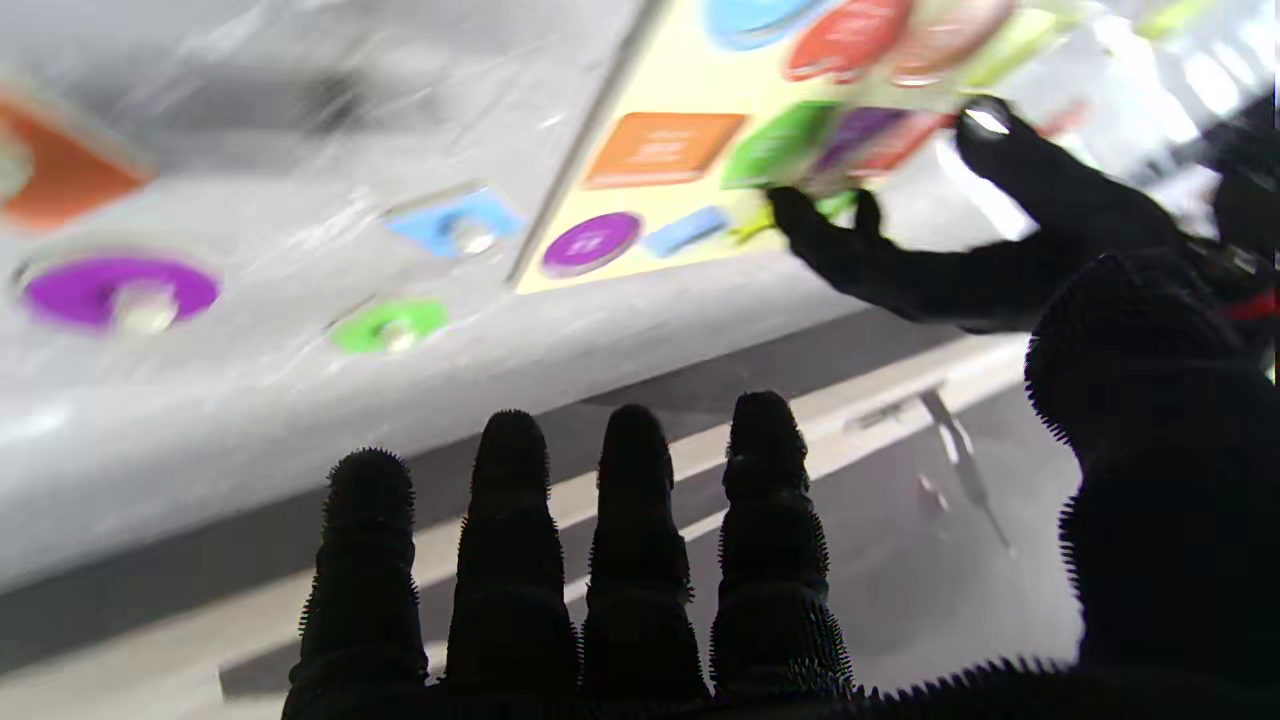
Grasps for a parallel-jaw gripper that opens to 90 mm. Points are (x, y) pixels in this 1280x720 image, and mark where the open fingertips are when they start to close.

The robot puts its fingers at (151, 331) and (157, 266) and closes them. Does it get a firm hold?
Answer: Yes

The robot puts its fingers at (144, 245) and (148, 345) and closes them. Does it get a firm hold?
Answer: Yes

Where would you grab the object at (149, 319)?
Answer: [[139, 260], [142, 336]]

